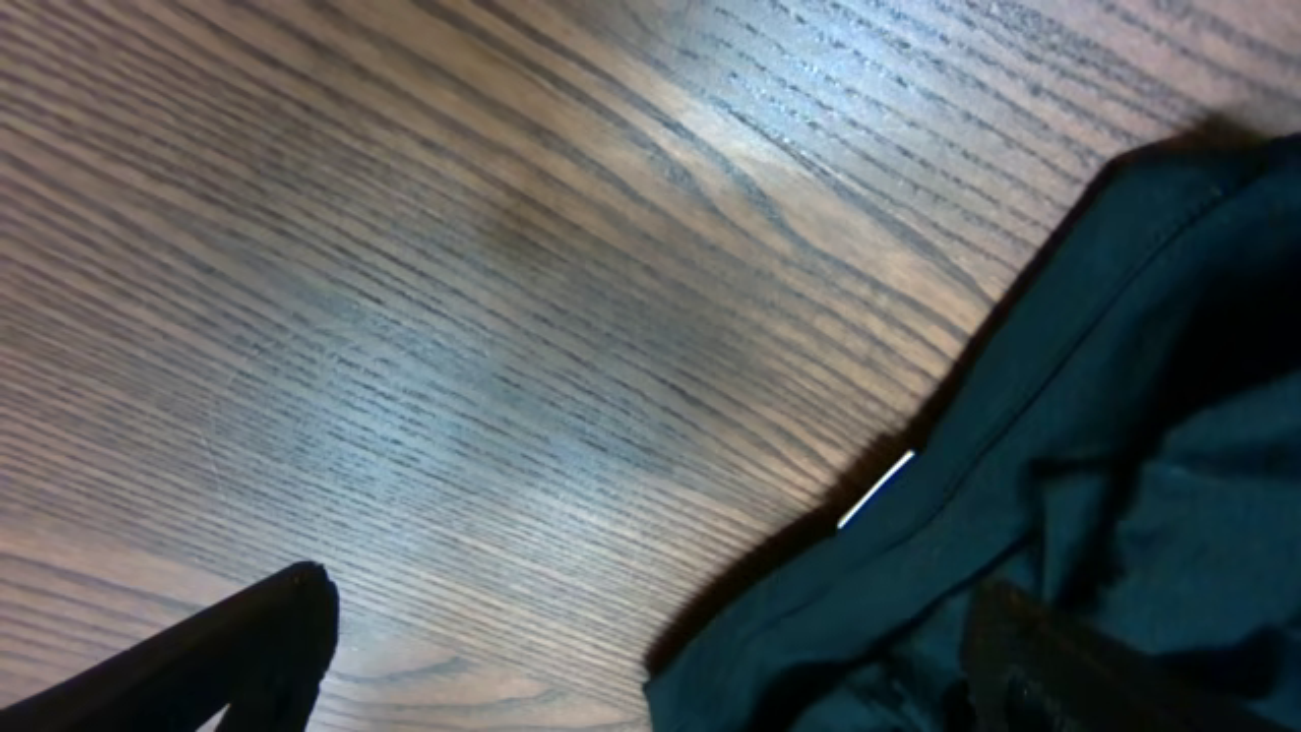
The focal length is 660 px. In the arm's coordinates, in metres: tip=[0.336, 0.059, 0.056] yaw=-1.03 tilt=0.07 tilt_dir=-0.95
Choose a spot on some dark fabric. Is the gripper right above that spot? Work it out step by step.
Dark fabric: pixel (1100, 484)
Where the gripper would land: (630, 391)
Error right in the image ≈ 0.117 m
Error up in the image ≈ -0.025 m
Image right, in the arm's axes = (cos(yaw), sin(yaw)) = (cos(-1.03), sin(-1.03)) = (0.515, -0.857)
Image up, in the arm's axes = (-sin(yaw), cos(yaw)) = (0.857, 0.515)
Move = error right * image right + error up * image up = 0.117 * (0.515, -0.857) + (-0.025) * (0.857, 0.515) = (0.039, -0.113) m
Goal = tip + move = (0.336, 0.059) + (0.039, -0.113) = (0.375, -0.054) m
Length of the move = sqrt(0.039^2 + (-0.113)^2) = 0.120 m
Lined up (within 0.02 m)? 0.120 >= 0.02, so no
